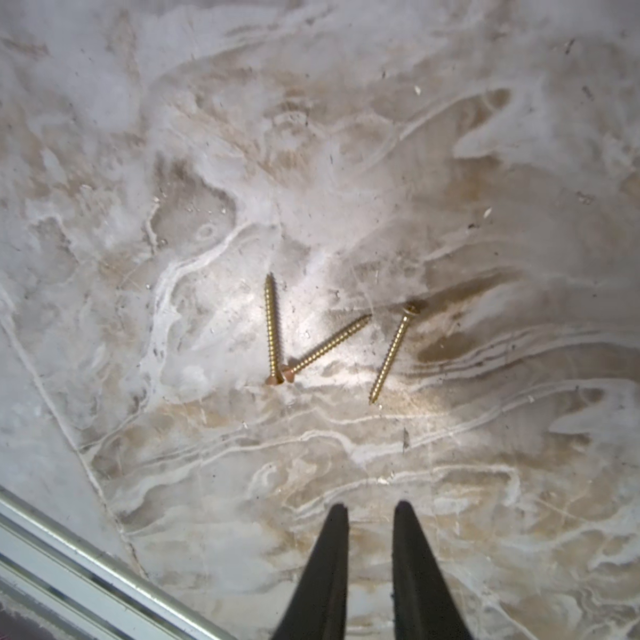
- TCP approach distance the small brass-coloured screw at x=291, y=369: 5.1 centimetres
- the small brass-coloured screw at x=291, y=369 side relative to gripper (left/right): Left
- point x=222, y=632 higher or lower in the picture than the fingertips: Lower
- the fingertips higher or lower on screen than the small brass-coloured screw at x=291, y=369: Lower
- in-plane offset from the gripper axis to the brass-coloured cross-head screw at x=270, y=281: Left by 3.5 centimetres, then up by 3.9 centimetres
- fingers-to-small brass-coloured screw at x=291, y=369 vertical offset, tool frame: Up by 1.0 centimetres
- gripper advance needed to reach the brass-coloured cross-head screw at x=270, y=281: 6.1 centimetres
